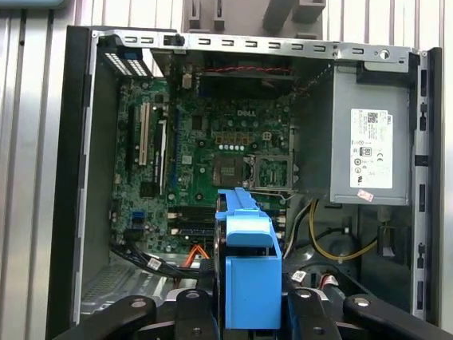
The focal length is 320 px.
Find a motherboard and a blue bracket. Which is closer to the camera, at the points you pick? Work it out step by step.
Motherboard: at (187, 144), depth ~ 44.5 cm
Blue bracket: at (253, 275), depth ~ 11.8 cm
Compare the depths: 11.8 < 44.5
Closer to the camera: blue bracket
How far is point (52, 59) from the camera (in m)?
0.47
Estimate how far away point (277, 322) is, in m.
0.12
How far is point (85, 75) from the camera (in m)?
0.29
